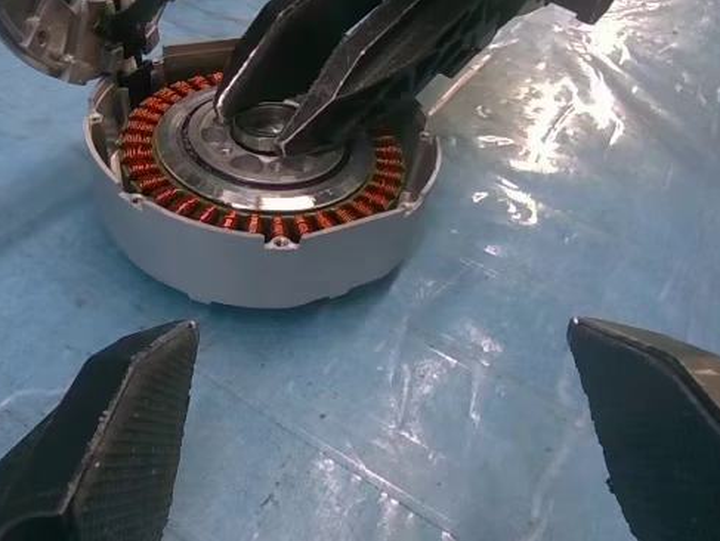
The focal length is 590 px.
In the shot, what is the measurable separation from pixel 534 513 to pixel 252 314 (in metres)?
0.081

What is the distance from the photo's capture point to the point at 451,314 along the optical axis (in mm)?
162

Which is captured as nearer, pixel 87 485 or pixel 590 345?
pixel 87 485

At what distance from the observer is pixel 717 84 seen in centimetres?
31.3

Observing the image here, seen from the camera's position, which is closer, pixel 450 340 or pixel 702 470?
pixel 702 470

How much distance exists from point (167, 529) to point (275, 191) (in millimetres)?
80

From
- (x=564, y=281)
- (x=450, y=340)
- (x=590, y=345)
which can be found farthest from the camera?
(x=564, y=281)

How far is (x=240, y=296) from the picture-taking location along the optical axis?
0.137m

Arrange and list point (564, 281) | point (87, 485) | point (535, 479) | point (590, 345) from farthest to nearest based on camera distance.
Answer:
point (564, 281)
point (535, 479)
point (590, 345)
point (87, 485)

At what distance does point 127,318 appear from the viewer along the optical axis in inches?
5.51

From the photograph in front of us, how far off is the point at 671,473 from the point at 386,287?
0.098m

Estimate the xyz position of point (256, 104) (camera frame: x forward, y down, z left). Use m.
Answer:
(0.165, -0.047, 0.029)

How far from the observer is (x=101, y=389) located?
71mm

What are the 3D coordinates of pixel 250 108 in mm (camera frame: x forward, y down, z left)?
(163, -45, 31)

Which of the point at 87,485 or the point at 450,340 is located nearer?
the point at 87,485

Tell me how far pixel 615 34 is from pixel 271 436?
31.4 cm

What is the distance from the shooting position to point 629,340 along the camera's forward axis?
0.087 m

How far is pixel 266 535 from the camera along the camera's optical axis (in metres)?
0.111

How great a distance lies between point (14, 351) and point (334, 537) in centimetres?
8.4

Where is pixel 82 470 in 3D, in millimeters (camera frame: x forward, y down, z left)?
(59, 22, 30)

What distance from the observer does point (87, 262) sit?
0.492ft

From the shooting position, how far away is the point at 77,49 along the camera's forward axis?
0.140 metres

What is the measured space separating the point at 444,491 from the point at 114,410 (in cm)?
8.1
